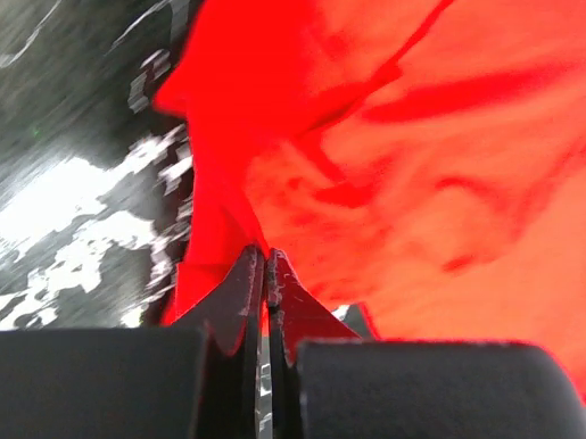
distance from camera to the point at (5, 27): 6 in
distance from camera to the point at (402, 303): 12 in
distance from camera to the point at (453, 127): 10 in
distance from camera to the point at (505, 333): 15 in
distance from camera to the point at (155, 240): 8 in
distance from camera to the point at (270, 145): 8 in
